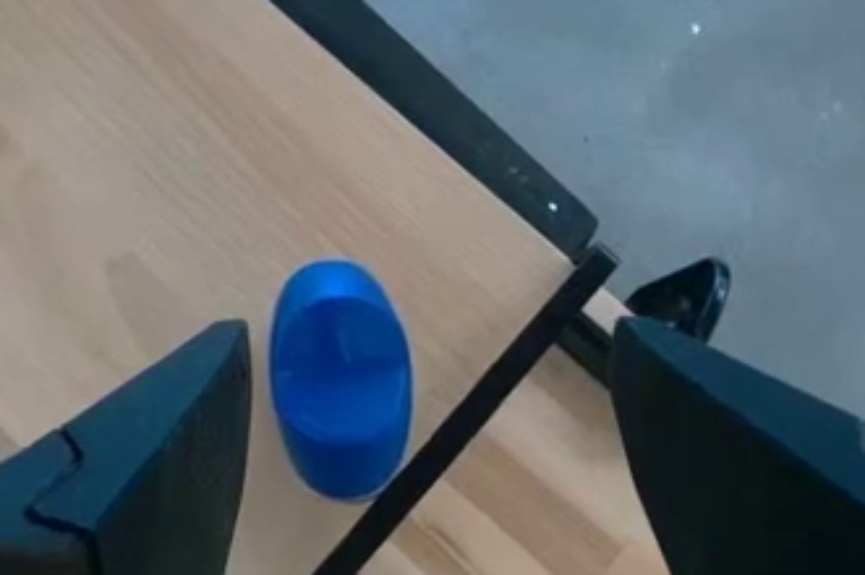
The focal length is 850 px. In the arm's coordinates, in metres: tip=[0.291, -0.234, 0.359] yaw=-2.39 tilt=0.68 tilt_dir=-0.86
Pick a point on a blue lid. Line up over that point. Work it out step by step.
Blue lid: at (346, 377)
Where the gripper would land: (384, 424)
Error right in the image ~ -0.010 m
Error up in the image ~ 0.012 m
Image right, in the arm's axes = (cos(yaw), sin(yaw)) = (cos(-2.39), sin(-2.39)) = (-0.731, -0.683)
Image up, in the arm's axes = (-sin(yaw), cos(yaw)) = (0.683, -0.731)
Move = error right * image right + error up * image up = -0.010 * (-0.731, -0.683) + 0.012 * (0.683, -0.731) = (0.016, -0.002) m
Target = tip + move = (0.291, -0.234) + (0.016, -0.002) = (0.307, -0.236) m
Length of the move = sqrt(0.016**2 + (-0.002)**2) = 0.016 m
Lined up to begin with (within 0.02 m)? 0.016 < 0.02, so yes
